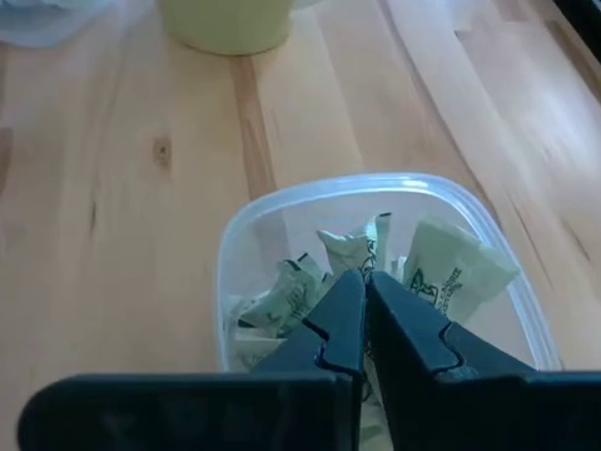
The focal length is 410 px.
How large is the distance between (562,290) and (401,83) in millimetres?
135

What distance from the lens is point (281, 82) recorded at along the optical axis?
0.217 meters

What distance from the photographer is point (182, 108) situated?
20.2 centimetres

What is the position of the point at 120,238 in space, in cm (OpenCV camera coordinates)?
(-7.0, 0.5, 16.7)

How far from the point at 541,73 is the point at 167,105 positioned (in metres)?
0.221

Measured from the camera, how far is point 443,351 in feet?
0.213

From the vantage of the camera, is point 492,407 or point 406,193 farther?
point 406,193

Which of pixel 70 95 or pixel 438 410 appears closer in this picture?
pixel 438 410

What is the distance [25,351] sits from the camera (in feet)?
0.475

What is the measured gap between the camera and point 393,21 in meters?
0.252

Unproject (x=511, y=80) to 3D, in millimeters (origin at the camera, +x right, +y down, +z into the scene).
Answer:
(127, -87, 234)

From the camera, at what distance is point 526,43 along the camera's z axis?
0.254 metres

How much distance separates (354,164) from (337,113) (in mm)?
33

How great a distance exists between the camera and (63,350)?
14.6 cm

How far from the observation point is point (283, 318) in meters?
0.110

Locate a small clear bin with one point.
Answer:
(426,206)

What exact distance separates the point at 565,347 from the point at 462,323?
8.3 cm

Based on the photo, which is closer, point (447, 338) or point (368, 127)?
point (447, 338)
